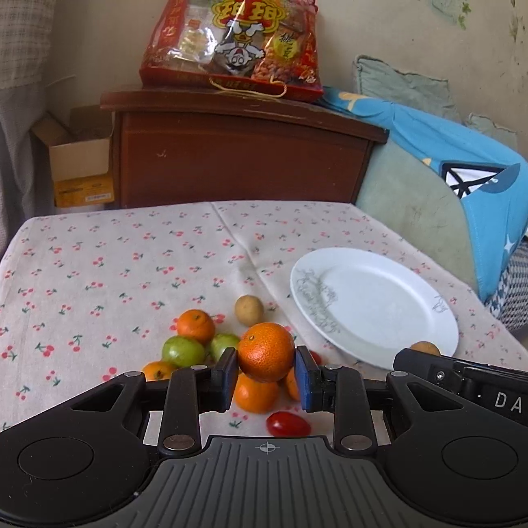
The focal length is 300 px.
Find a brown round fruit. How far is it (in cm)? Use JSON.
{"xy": [249, 310], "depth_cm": 26.2}
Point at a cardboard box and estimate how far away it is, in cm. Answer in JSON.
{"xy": [79, 159], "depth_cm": 44.9}
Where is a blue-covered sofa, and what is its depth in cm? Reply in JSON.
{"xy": [471, 191], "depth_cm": 36.0}
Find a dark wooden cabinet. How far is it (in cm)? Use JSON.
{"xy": [236, 150], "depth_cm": 44.1}
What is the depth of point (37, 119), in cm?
39.8
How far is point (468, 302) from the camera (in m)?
0.37
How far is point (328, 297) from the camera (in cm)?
32.1
